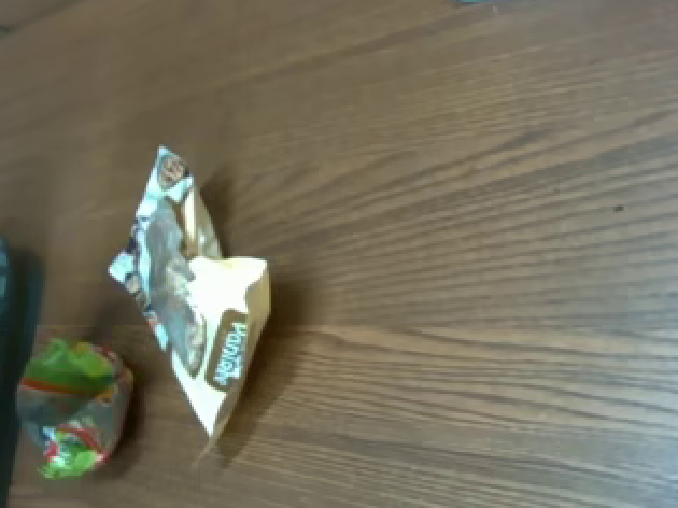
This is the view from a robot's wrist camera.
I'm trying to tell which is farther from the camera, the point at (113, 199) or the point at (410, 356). the point at (113, 199)
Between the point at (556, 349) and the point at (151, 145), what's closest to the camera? the point at (556, 349)
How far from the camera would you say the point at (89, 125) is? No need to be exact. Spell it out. seven hundred forty-nine millimetres
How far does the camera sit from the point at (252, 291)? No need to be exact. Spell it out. four hundred seventy-two millimetres
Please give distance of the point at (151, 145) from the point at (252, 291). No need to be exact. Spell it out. two hundred sixty-one millimetres
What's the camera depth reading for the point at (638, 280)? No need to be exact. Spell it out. three hundred sixty-three millimetres
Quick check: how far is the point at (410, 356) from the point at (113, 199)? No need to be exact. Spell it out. three hundred eighty-three millimetres
